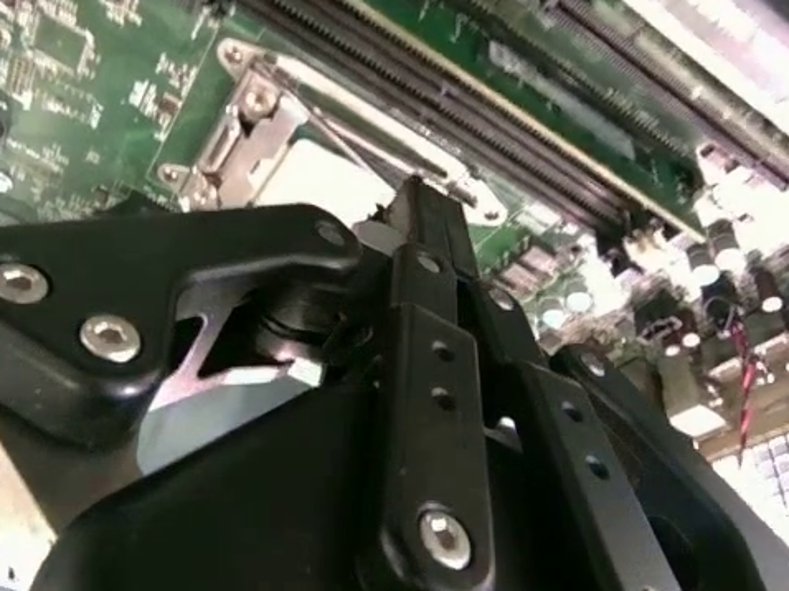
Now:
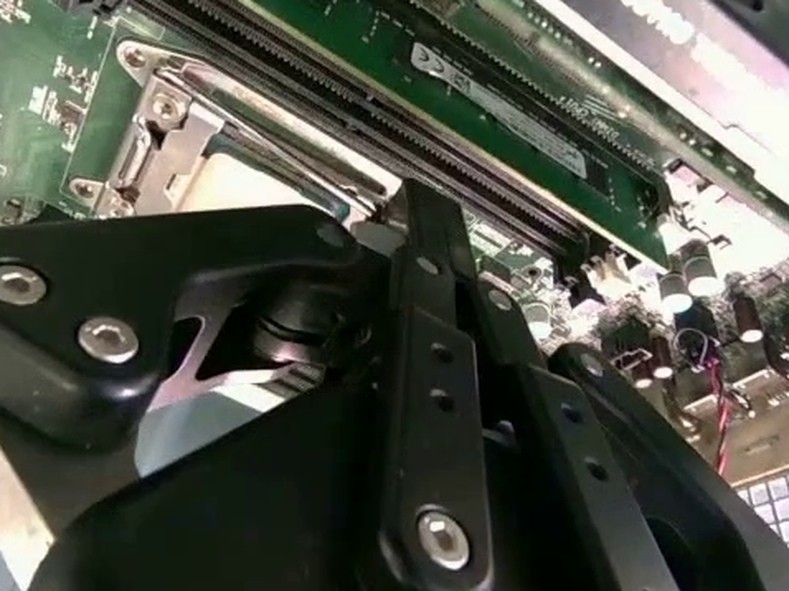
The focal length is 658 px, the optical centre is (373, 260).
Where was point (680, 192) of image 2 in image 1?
[711, 174]
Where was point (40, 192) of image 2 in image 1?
[128, 178]
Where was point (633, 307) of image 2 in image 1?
[664, 281]
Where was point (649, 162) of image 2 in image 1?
[684, 148]
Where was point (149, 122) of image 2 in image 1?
[240, 113]
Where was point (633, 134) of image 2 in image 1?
[672, 122]
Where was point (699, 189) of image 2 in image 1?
[727, 171]
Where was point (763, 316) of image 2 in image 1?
[782, 288]
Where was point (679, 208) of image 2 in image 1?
[709, 189]
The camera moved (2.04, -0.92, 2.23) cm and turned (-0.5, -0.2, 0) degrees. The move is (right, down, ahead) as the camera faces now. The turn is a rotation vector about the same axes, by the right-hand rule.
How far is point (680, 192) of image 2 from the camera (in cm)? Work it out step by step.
Same point in image 1: (711, 174)
Lens distortion: small
With the camera's turn undone = (711, 174) rotated by (0.5, 0.2, 0) degrees = (714, 168)
Shift in x = 714 - 680 = 34 px
Pixels from centre = 714 - 373 = 341 px
Depth = (focal length * move right - pixels from centre * move ahead) / shift = (658 * 2.04 - 341 * 2.23) / 34 = (1342.32 - 760.43) / 34 = 581.89 / 34 = 17.1 cm
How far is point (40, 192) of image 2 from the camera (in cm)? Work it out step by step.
Same point in image 1: (128, 178)
Lens distortion: small
With the camera's turn undone = (128, 178) rotated by (0.5, 0.2, 0) degrees = (130, 172)
Shift in x = 130 - 40 = 90 px
Pixels from centre = 130 - 373 = -243 px
Depth = (focal length * move right - pixels from centre * move ahead) / shift = (658 * 2.04 - (-243) * 2.23) / 90 = (1342.32 - (-541.89)) / 90 = 1884.21 / 90 = 20.9 cm
